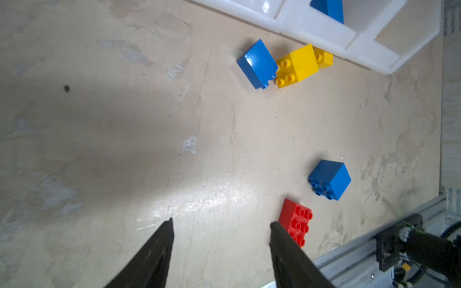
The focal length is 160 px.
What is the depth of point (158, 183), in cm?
15.5
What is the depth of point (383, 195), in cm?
33.3
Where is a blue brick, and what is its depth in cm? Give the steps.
Pixel: (329, 179)
Endpoints: (319, 195), (340, 162)
Span in pixels = sqrt((340 - 319)^2 + (195 - 162)^2) = 39 px
True span ≈ 5.3 cm
Distance from the camera = focal length * true span / span in pixels = 160 * 5.3 / 39 = 21.7 cm
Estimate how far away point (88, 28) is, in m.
0.131
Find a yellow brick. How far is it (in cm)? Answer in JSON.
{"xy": [298, 66], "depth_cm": 18.4}
